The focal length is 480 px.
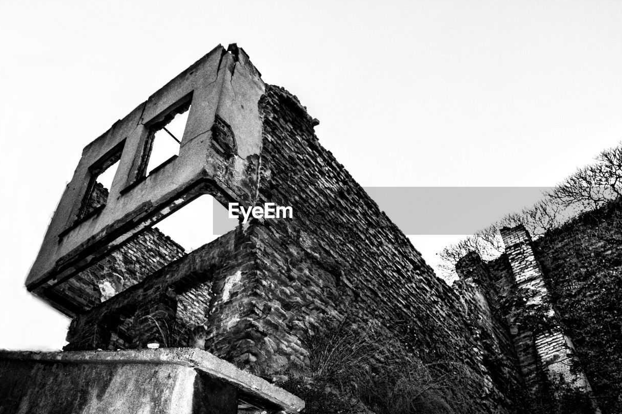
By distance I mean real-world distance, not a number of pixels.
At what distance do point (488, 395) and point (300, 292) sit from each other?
16.7 feet

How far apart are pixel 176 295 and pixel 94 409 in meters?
2.53

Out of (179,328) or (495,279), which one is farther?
(495,279)

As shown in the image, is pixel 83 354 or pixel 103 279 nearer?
pixel 83 354

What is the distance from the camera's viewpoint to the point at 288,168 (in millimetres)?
6434

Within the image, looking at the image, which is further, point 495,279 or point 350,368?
point 495,279

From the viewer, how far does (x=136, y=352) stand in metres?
3.04

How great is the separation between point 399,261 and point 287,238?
3527mm

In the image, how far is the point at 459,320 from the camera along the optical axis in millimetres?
9477

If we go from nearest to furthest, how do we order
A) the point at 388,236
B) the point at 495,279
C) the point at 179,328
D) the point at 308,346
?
the point at 308,346 < the point at 179,328 < the point at 388,236 < the point at 495,279

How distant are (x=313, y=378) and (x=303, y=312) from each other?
799 mm

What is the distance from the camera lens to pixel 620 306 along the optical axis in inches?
394

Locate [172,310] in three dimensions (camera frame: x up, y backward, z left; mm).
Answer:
(-1180, -5451, 1573)

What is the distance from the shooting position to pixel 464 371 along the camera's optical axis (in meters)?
8.12

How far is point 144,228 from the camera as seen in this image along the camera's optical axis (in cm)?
538

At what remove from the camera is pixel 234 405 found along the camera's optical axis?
306 centimetres

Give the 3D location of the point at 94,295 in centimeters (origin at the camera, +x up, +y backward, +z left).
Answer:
(-133, -719, 324)

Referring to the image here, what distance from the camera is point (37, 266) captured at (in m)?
6.16

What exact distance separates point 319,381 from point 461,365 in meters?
4.64

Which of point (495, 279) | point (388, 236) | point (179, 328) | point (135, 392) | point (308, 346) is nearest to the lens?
point (135, 392)

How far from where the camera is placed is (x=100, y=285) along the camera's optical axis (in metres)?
7.43

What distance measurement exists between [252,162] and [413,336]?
372 centimetres

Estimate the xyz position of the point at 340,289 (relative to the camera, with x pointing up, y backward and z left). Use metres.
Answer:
(-1.05, -6.12, -0.37)
